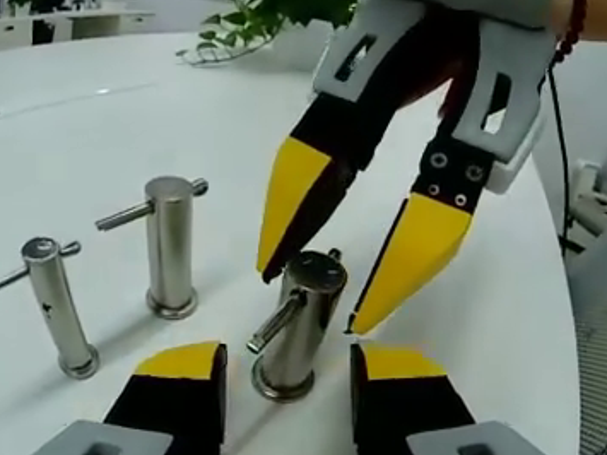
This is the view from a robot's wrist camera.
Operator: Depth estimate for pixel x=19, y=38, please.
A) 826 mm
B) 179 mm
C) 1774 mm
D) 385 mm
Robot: C) 1774 mm
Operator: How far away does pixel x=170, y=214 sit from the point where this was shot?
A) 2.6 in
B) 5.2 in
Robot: B) 5.2 in
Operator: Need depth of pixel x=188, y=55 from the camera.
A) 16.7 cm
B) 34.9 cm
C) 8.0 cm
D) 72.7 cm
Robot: D) 72.7 cm
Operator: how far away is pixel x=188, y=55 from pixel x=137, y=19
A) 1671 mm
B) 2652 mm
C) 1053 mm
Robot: B) 2652 mm
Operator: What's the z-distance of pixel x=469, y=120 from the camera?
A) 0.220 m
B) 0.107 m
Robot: B) 0.107 m
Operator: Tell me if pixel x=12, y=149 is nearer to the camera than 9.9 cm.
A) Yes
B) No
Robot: B) No
